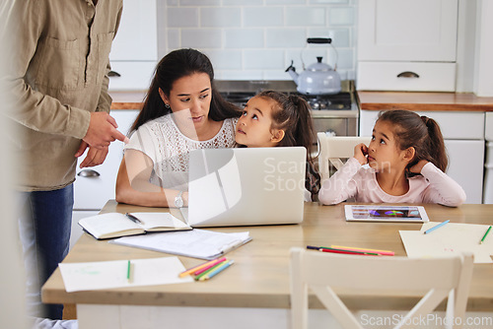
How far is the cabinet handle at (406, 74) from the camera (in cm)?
330.5
